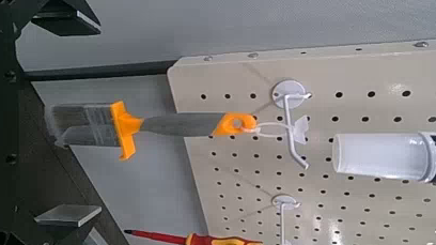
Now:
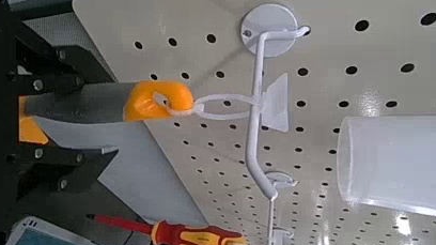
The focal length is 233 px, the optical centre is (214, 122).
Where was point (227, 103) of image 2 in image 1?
[255, 138]
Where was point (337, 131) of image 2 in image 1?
[328, 158]
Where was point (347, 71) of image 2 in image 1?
[333, 119]
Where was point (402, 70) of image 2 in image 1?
[362, 120]
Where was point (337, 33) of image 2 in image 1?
[326, 98]
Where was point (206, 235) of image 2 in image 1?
[233, 241]
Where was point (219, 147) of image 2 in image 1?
[242, 173]
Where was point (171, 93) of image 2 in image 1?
[245, 119]
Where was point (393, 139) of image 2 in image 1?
[356, 140]
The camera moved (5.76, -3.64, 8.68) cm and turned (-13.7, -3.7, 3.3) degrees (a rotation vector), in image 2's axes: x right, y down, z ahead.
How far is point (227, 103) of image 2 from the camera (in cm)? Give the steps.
Same point in image 1: (255, 138)
Lens distortion: small
Without the rotation = (255, 138) rotated by (13.7, 3.7, -3.3) degrees = (271, 79)
Disparity in x = 271 - 227 = 44 px
Pixels from centre = 271 - 214 = 57 px
Depth = (focal length * move right - pixels from centre * move ahead) / disparity = (233 * 5.76 - 57 * 8.68) / 44 = (1342.08 - 494.76) / 44 = 847.32 / 44 = 19.3 cm
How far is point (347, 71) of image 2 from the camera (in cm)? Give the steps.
Same point in image 1: (333, 119)
Lens distortion: small
Without the rotation = (333, 119) rotated by (13.7, 3.7, -3.3) degrees = (356, 53)
Disparity in y = 53 - 71 = -18 px
Pixels from centre = 53 - 122 = -69 px
Depth = (focal length * move down - pixels from centre * move ahead) / disparity = (233 * (-3.64) - (-69) * 8.68) / (-18) = (-848.12 - (-598.92)) / (-18) = -249.2 / (-18) = 13.8 cm
